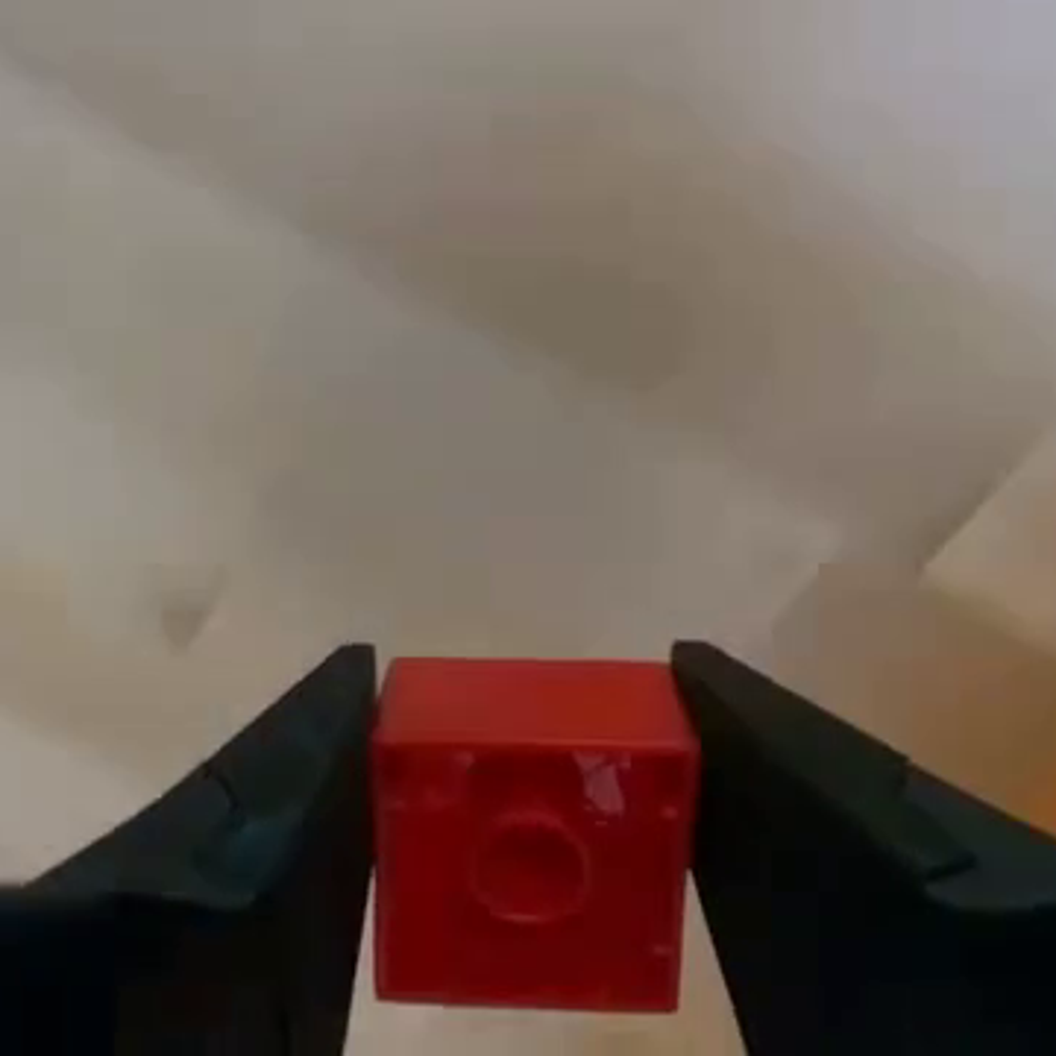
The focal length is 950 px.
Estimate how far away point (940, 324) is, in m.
0.154
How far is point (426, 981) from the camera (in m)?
0.089
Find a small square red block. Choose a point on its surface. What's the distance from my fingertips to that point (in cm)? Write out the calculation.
Where the fingertips would meet: pixel (539, 692), depth ≈ 10.9 cm
Small square red block: pixel (532, 749), depth ≈ 8.5 cm
Forward = object depth − fingertip depth = 8.5 − 10.9 = -2.4 cm
Right of the fingertips ≈ -0.3 cm
Down from the fingertips ≈ 0.1 cm
Straight-line distance = √(forward² + right² + down²) = √((-2.4)² + (-0.3)² + 0.1²) = 2.4 cm
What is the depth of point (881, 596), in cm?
17.7
